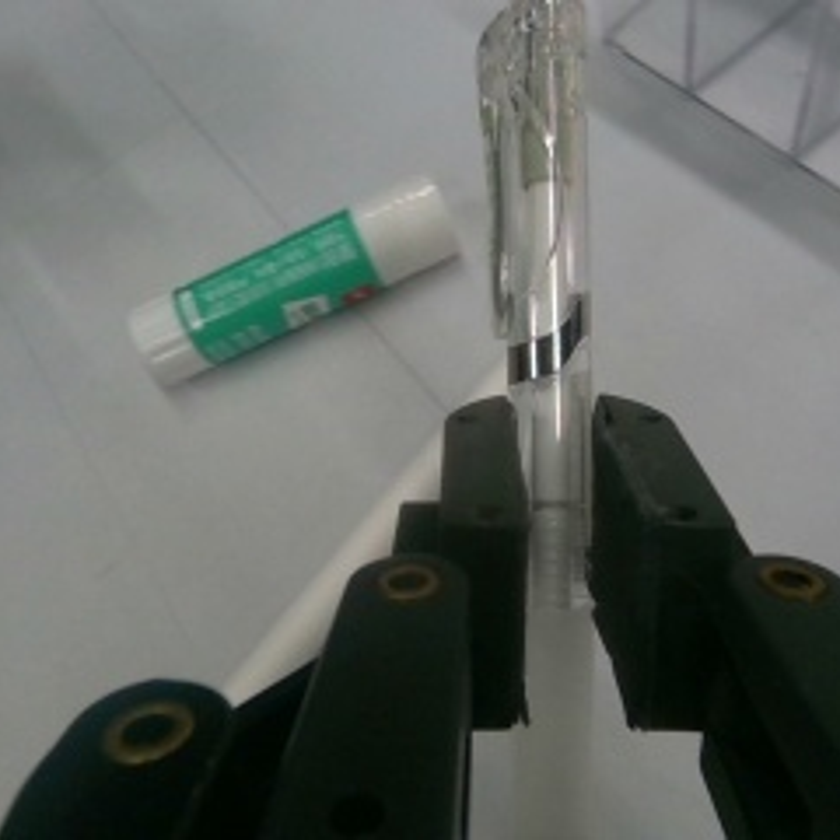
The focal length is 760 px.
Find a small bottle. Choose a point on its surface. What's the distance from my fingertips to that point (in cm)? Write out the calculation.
Where the fingertips would meet: pixel (545, 463), depth ≈ 11.2 cm
Small bottle: pixel (379, 239), depth ≈ 21.3 cm
Ahead = object depth - fingertip depth = 21.3 - 11.2 = 10.1 cm
Right of the fingertips ≈ -3.8 cm
Down from the fingertips ≈ -5.6 cm
Distance = √(ahead² + right² + down²) = √(10.1² + (-3.8)² + (-5.6)²) = 12.2 cm
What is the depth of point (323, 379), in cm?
22.4
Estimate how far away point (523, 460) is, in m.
0.091
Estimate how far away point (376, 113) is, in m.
0.265
